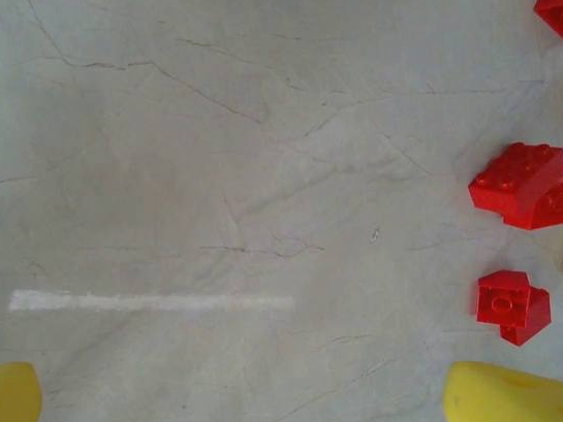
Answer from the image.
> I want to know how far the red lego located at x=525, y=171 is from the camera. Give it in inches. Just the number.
9.9
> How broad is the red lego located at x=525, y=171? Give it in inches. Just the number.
1.4
